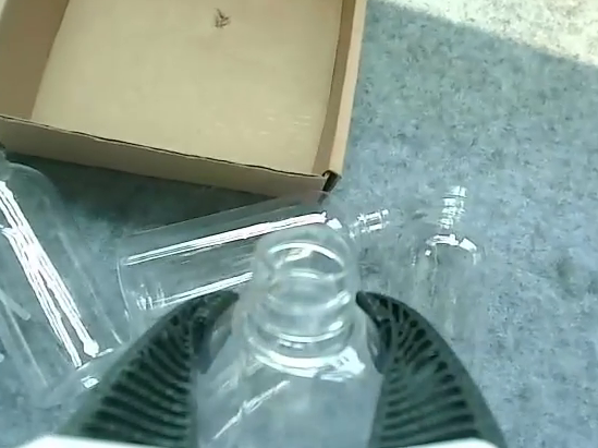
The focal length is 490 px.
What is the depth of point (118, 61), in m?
0.24
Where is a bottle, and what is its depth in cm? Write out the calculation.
Pixel: (173, 263)
Edge pixels: (122, 289), (337, 204)
Size in the image = sqrt((337 - 122)^2 + (289 - 204)^2) = 231 px
Actual size ≈ 10.4 cm
Depth = focal length * actual size / size in the image = 490 * 10.4 / 231 = 22.1 cm
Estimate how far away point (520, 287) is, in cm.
23.5
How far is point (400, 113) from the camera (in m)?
0.26
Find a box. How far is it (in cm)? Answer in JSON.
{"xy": [185, 63], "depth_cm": 24.9}
